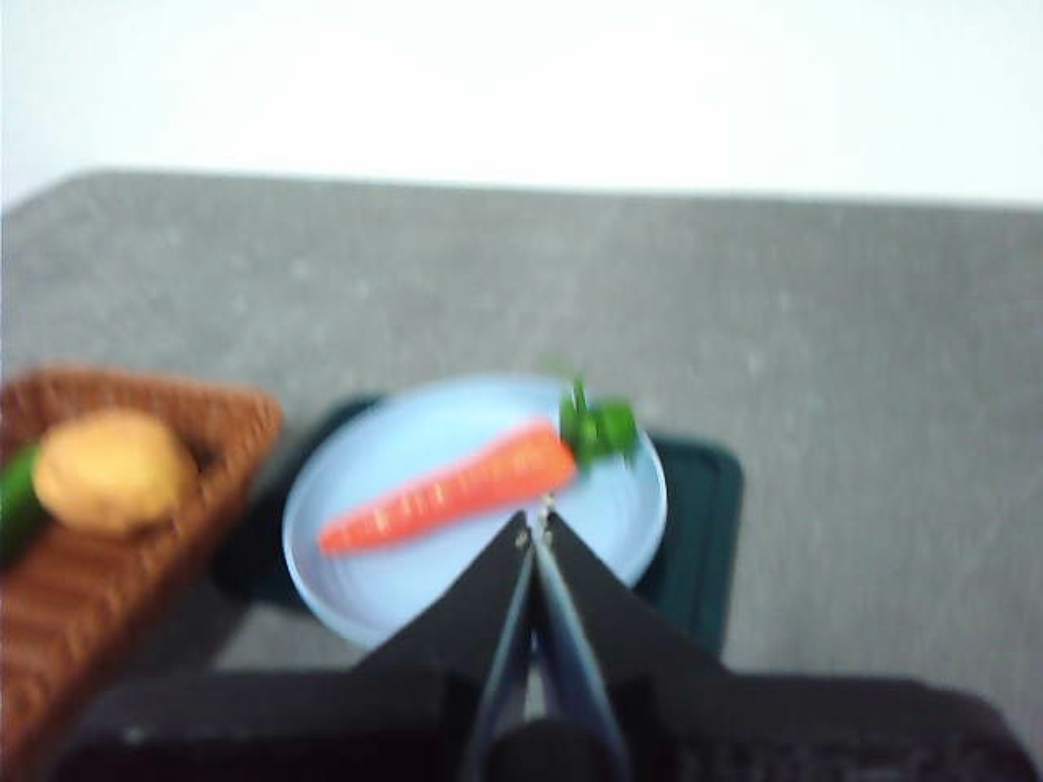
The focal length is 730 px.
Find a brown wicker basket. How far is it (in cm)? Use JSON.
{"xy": [82, 593], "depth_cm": 37.4}
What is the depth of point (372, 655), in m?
0.083
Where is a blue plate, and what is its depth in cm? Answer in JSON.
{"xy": [370, 593], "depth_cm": 36.4}
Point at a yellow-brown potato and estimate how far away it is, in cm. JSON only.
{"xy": [114, 471], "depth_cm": 36.8}
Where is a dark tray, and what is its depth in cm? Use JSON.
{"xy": [686, 582], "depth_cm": 36.3}
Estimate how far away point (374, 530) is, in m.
0.373
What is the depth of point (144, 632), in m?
0.349
